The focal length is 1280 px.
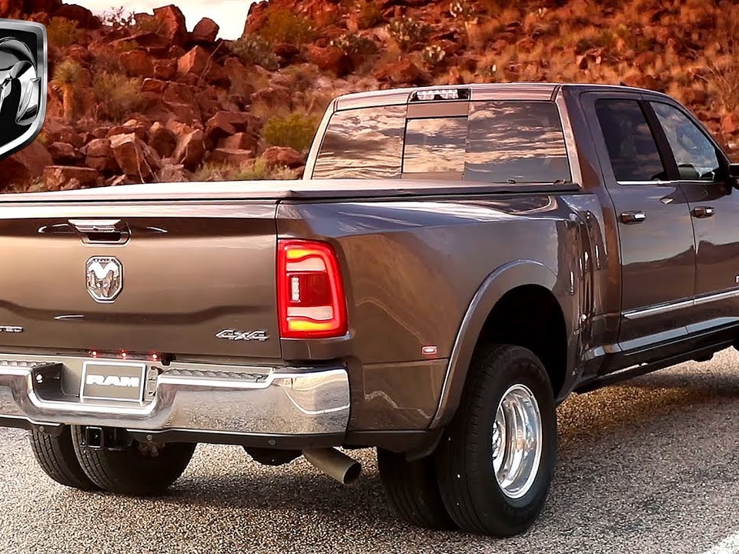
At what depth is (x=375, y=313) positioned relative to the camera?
460 centimetres

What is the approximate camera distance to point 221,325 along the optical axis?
4.52 meters

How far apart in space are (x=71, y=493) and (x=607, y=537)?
2.66 metres

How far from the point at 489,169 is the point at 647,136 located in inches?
43.9

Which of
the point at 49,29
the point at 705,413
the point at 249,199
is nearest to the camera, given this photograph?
the point at 249,199

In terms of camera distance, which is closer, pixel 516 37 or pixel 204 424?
pixel 204 424

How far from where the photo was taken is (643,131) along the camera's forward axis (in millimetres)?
7031

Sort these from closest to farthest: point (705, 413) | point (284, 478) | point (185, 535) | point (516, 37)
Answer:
point (185, 535)
point (284, 478)
point (705, 413)
point (516, 37)

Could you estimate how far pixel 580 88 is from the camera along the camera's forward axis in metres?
6.61

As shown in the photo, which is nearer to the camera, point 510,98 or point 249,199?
point 249,199

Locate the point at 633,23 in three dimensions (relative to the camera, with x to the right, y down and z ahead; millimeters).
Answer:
(7157, -6886, 34789)

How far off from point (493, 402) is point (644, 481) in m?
1.57

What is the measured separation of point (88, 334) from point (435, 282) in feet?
4.30

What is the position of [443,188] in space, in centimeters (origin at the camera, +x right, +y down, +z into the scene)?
(30, -36, 520)

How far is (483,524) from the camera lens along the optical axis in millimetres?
5223

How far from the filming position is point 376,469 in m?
6.79

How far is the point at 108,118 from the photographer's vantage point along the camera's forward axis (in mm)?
22020

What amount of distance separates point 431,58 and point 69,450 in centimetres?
2424

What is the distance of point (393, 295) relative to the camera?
4671 millimetres

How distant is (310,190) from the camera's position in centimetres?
458

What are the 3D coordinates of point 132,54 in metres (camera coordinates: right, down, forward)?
(-4.37, -4.10, 23.68)

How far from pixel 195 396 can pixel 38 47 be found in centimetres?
1561
